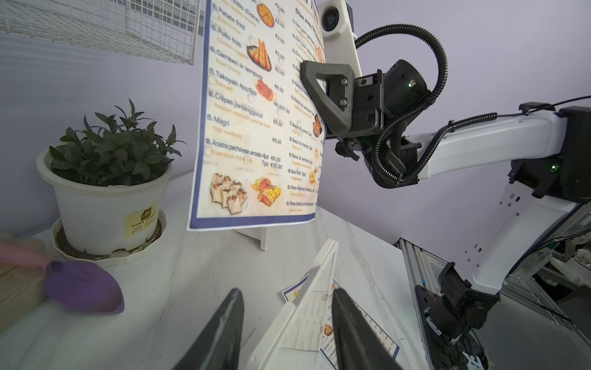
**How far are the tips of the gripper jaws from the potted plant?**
roughly 0.350 m

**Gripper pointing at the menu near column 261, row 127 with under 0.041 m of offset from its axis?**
no

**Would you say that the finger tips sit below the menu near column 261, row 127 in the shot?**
yes

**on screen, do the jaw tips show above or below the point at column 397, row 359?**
above

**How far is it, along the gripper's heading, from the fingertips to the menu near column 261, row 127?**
roughly 0.080 m

